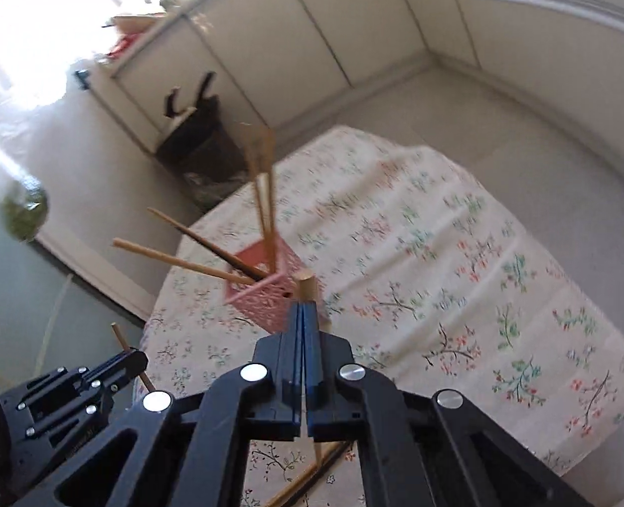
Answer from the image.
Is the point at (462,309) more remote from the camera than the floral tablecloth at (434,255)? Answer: nope
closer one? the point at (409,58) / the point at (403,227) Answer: Going with the point at (403,227).
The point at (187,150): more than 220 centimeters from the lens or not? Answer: nope
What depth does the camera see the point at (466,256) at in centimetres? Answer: Somewhere near 31.0 centimeters.
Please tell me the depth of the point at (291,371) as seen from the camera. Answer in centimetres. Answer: 8.6 centimeters, roughly.
